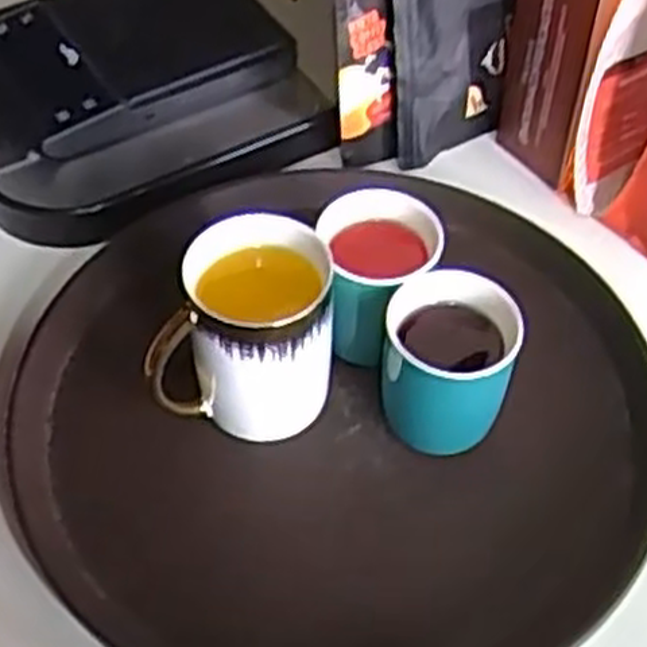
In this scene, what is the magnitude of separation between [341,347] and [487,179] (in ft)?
0.585

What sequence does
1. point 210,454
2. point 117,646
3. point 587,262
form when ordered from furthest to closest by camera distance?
point 587,262, point 210,454, point 117,646

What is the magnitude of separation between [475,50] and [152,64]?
0.206 m

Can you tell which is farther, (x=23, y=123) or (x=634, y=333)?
(x=23, y=123)

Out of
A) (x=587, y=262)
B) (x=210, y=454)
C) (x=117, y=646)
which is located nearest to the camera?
(x=117, y=646)

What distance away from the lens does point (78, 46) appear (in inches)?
26.93

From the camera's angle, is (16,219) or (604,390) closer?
(604,390)

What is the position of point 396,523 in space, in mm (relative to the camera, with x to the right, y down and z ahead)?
(37, 101, 522)

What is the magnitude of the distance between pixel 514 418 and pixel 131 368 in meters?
0.211

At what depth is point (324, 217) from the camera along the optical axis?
0.555m

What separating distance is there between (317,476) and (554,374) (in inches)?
5.86

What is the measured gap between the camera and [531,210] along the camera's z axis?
65.5 centimetres

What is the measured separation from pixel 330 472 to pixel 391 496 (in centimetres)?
3.4

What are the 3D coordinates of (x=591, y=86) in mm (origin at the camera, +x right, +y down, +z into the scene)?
(154, -136, 604)

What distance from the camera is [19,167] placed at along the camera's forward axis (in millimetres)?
652

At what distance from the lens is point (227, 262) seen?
549 millimetres

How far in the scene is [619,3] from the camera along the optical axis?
54.6 cm

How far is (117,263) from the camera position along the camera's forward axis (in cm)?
61.6

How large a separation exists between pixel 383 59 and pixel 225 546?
312mm

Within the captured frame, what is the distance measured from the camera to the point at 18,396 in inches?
22.46

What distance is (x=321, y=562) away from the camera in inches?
20.09

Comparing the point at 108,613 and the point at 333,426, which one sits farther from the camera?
the point at 333,426

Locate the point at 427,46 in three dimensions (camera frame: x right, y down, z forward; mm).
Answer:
(63, -168, 635)
